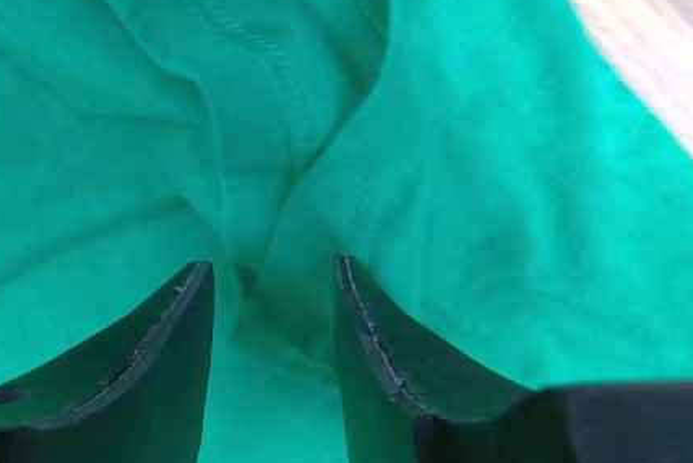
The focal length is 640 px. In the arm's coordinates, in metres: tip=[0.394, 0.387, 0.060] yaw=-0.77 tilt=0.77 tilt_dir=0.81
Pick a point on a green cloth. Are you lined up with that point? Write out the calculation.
Green cloth: pixel (320, 56)
Where the gripper would land if lowered vertically: (273, 262)
Error right in the picture: about 0.012 m
Error up in the picture: about 0.049 m
Picture right, in the arm's axes = (cos(yaw), sin(yaw)) = (cos(-0.77), sin(-0.77)) = (0.718, -0.696)
Picture up, in the arm's axes = (-sin(yaw), cos(yaw)) = (0.696, 0.718)
Move = error right * picture right + error up * picture up = 0.012 * (0.718, -0.696) + 0.049 * (0.696, 0.718) = (0.043, 0.027) m
New position = tip + move = (0.394, 0.387) + (0.043, 0.027) = (0.437, 0.414) m
Distance to move = sqrt(0.043^2 + 0.027^2) = 0.051 m
Lined up (within 0.02 m)? 0.051 >= 0.02, so no
